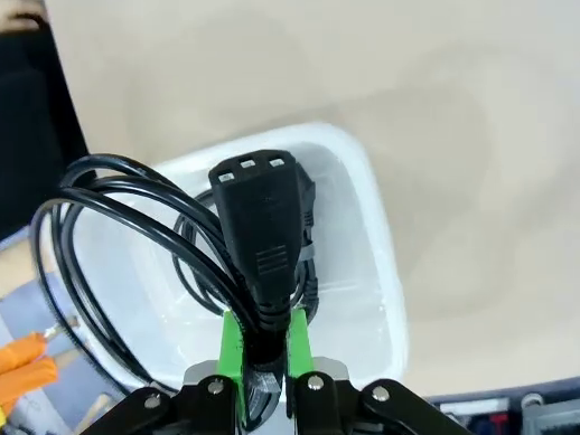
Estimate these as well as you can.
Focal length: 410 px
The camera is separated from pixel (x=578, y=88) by 26.6 centimetres.
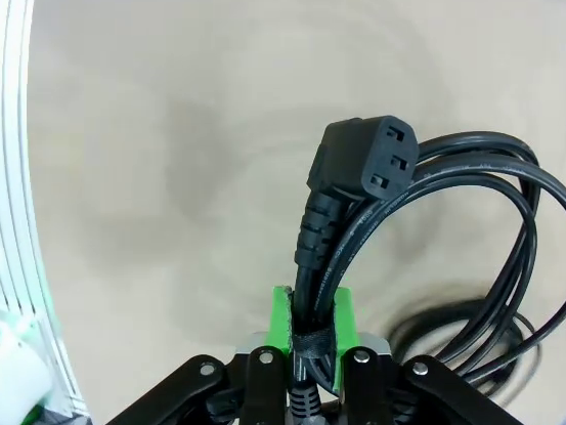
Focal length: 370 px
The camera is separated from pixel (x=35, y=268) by 43.0 centimetres.
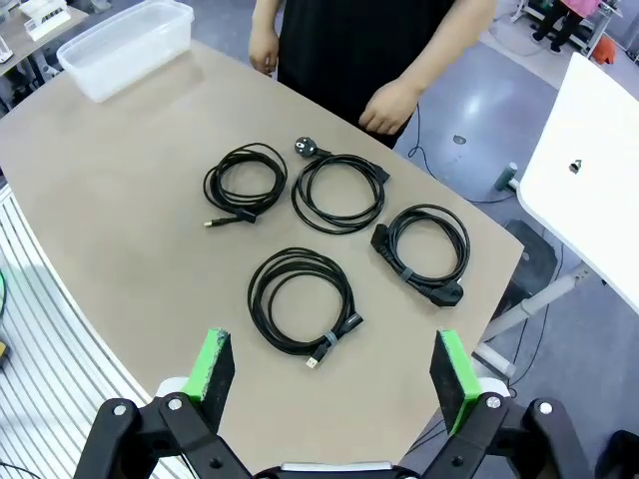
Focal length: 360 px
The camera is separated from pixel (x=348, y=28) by 65.7 centimetres.
